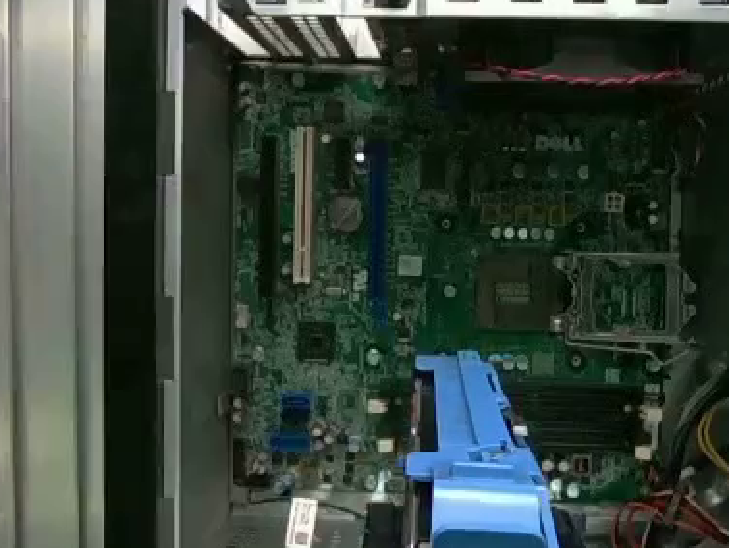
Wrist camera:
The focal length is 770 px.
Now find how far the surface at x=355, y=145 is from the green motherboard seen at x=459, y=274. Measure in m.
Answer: Close to 0.09 metres.
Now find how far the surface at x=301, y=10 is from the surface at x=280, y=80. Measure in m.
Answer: Close to 0.16 metres.
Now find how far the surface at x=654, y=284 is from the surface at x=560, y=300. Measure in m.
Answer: Close to 0.05 metres.
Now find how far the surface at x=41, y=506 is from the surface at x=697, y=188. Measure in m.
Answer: Close to 0.43 metres.
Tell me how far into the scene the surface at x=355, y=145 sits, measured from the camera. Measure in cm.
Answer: The surface at x=355, y=145 sits about 41 centimetres away.
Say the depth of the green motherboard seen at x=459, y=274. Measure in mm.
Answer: Approximately 422 millimetres.
